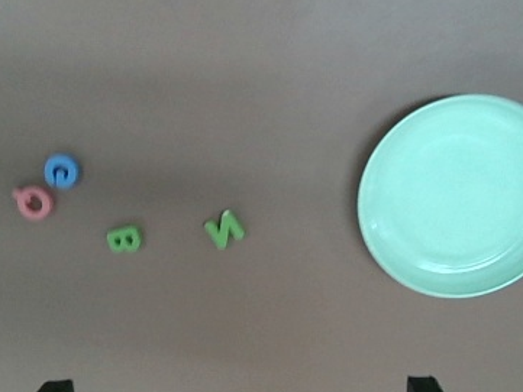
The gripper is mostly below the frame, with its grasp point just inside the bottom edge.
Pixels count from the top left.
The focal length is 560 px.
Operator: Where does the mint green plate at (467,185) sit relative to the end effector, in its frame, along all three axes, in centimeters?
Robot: right: 19.6 cm, up: 1.5 cm and forward: 37.8 cm
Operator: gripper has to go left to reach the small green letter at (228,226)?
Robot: yes
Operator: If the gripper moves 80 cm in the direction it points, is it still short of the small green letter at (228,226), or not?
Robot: no
